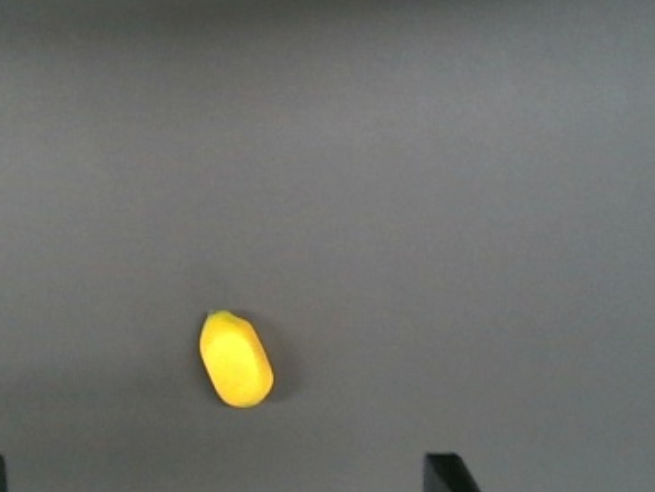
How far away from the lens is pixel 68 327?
0.586 metres

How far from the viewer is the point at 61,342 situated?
1.928 feet

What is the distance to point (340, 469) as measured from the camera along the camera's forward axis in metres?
0.609

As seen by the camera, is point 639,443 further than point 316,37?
Yes

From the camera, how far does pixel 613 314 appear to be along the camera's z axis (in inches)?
23.57

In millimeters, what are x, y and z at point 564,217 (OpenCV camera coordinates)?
(182, -23, 586)

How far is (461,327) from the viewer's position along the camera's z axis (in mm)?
596

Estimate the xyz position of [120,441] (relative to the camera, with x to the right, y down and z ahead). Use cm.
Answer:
(-17.3, 16.3, 60.1)

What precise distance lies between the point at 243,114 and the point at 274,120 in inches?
0.98

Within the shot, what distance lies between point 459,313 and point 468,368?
0.148ft

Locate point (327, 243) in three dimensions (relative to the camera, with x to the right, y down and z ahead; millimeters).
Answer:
(-1, -2, 583)

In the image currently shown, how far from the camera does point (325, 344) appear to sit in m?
0.594

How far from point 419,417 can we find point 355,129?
0.238 meters

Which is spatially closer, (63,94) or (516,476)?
(63,94)

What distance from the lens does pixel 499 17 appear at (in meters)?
0.563

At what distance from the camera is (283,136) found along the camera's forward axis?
57.0 cm

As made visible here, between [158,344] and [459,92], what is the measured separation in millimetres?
312

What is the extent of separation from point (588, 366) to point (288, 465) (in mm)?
251

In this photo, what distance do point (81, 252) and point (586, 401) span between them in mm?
420

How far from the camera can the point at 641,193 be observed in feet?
1.922

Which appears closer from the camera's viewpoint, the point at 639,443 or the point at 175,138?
the point at 175,138
